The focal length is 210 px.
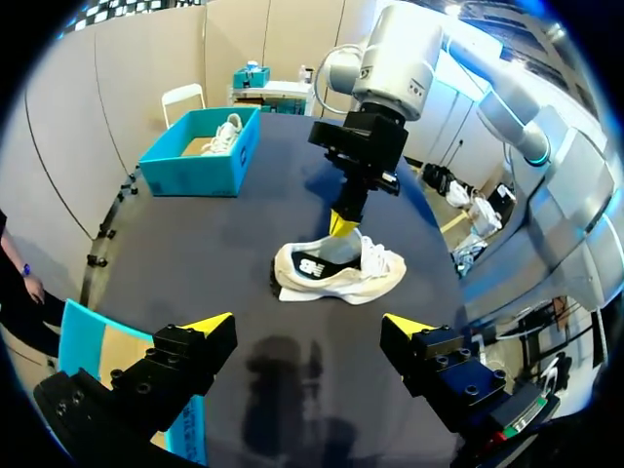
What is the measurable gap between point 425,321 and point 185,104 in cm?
304.2

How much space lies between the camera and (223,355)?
8.1 centimetres

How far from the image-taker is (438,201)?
1999 millimetres

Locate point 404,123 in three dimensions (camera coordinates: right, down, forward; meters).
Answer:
(0.118, -0.144, 0.208)

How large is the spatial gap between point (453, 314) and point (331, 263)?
0.370 m

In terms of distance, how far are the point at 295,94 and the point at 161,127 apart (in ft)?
5.787

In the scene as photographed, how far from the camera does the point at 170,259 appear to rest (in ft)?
1.343

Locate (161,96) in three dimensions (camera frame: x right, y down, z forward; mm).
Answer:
(-1715, -1654, 1468)

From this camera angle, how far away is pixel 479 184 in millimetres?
2174

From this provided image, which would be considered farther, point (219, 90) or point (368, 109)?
point (219, 90)

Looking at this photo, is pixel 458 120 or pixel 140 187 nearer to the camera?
pixel 140 187

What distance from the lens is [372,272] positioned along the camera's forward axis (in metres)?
0.372

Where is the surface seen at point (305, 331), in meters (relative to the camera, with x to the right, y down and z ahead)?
(-0.008, 0.178, 0.372)

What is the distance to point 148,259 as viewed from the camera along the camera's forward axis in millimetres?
397

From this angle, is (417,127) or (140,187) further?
(417,127)

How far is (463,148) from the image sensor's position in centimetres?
187.9

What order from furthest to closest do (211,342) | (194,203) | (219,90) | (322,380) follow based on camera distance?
(219,90) → (194,203) → (322,380) → (211,342)

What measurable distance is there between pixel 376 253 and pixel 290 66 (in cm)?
226.9

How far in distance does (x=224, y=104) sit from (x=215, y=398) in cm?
290.0

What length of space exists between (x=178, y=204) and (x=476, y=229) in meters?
2.641

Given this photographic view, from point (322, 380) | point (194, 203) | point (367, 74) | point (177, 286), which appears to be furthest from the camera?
point (194, 203)

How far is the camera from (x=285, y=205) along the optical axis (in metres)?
0.551

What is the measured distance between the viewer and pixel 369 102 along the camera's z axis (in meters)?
0.201
